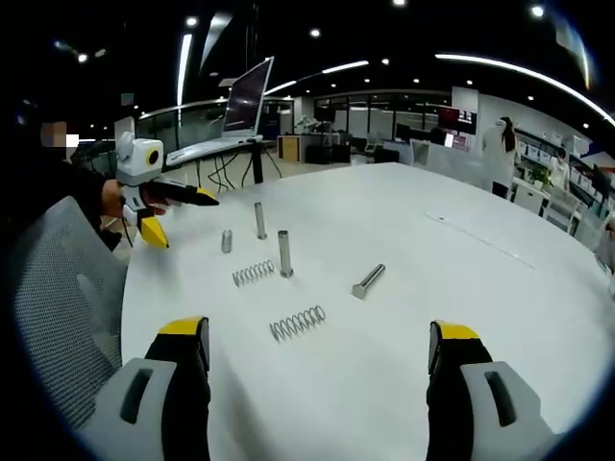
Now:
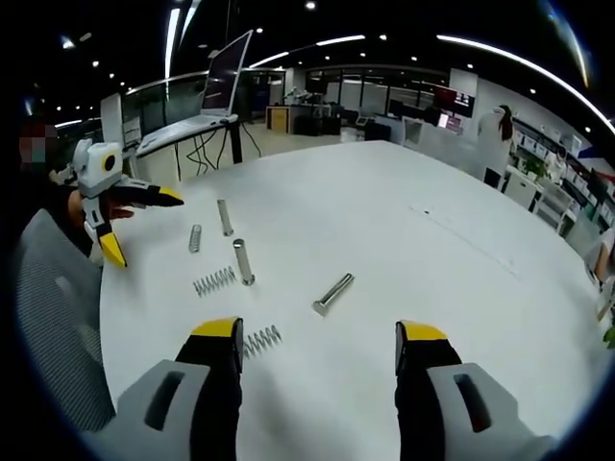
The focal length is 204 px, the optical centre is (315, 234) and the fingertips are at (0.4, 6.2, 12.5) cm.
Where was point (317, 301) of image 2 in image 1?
[357, 284]
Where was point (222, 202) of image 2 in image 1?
[259, 205]
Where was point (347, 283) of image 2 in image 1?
[379, 271]
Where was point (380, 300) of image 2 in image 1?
[410, 285]
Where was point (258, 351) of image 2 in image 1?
[301, 331]
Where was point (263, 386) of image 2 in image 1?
[303, 366]
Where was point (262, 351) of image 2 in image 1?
[306, 330]
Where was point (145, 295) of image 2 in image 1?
[177, 287]
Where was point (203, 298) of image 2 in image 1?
[241, 288]
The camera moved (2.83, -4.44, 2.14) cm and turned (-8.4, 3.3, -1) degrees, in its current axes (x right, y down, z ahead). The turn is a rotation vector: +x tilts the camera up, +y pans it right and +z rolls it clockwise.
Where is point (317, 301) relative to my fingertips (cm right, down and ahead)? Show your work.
In image 1: (357, 284)
Lens distortion: small
Without the rotation = (357, 284) rotated by (8.4, -3.3, 1) degrees = (343, 253)
Parallax in y = 253 - 301 = -48 px
Pixels from centre = 253 - 234 = 19 px
Depth = (focal length × move down - pixels from centre × move ahead) / parallax = (204 × (-4.44) - 19 × 2.14) / (-48) = (-905.76 - 40.66) / (-48) = -946.42 / (-48) = 19.7 cm
Right of the camera ≈ 0.2 cm
Down from the camera ≈ 6.7 cm
From the fingertips = (right, down, depth) - fingertips = (0.2, 6.7, 19.7) - (0.4, 6.2, 12.5) = (-0.2, 0.5, 7.2) cm
Is that point where the fingertips would close? no
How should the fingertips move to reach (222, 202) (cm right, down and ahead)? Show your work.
In image 1: (259, 205)
Lens distortion: small
Without the rotation = (259, 205) rotated by (8.4, -3.3, 1) degrees = (245, 172)
Parallax in y = 172 - 202 = -30 px
Pixels from centre = 172 - 234 = -62 px
Depth = (focal length × move down - pixels from centre × move ahead) / parallax = (204 × (-4.44) - (-62) × 2.14) / (-30) = (-905.76 - (-132.68)) / (-30) = -773.08 / (-30) = 25.8 cm
Right of the camera ≈ -12.8 cm
Down from the camera ≈ -4.5 cm
From the fingertips = (right, down, depth) - fingertips = (-12.8, -4.5, 25.8) - (0.4, 6.2, 12.5) = (-13.2, -10.7, 13.3) cm
Is that point where the fingertips would close? no
